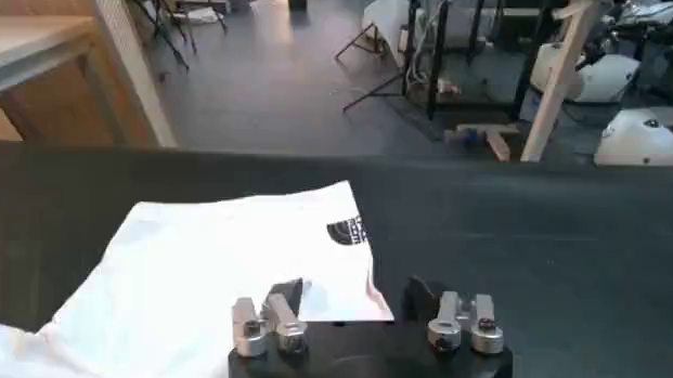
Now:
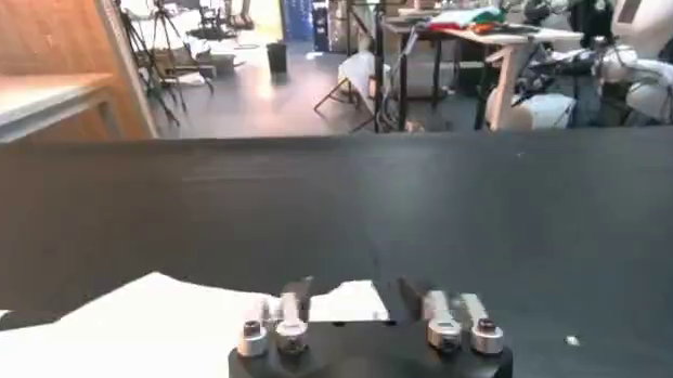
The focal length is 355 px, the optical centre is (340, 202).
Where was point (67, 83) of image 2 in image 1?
[34, 32]
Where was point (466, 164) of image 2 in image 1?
[599, 251]
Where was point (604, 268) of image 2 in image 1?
out of view
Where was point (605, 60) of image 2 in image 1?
out of view
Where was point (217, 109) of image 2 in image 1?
[230, 53]
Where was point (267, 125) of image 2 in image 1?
[283, 74]
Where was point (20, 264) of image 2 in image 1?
out of view
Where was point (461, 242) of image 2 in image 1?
out of view
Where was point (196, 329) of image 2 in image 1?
out of view
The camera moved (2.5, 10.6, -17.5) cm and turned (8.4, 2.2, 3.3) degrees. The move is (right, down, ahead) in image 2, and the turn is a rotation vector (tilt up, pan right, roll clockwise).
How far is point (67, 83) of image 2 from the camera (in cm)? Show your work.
In image 1: (34, 32)
Lens distortion: small
Corrected for the turn = (34, 32) rotated by (-8.4, -2.2, -3.3) degrees = (19, 105)
Disparity in x = 19 - 67 = -48 px
Pixels from centre = 19 - 340 = -321 px
Depth = (focal length * move right - pixels from centre * move ahead) / disparity = (355 * 2.5 - (-321) * (-17.5)) / (-48) = (887.5 - 5617.5) / (-48) = -4730 / (-48) = 98.5 cm
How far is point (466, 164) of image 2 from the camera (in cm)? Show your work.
In image 1: (599, 251)
Lens distortion: small
Corrected for the turn = (599, 251) rotated by (-8.4, -2.2, -3.3) degrees = (589, 289)
Disparity in y = 289 - 164 = 125 px
Pixels from centre = 289 - 202 = 87 px
Depth = (focal length * move down - pixels from centre * move ahead) / disparity = (355 * 10.6 - 87 * (-17.5)) / 125 = (3763 - (-1522.5)) / 125 = 5285.5 / 125 = 42.3 cm
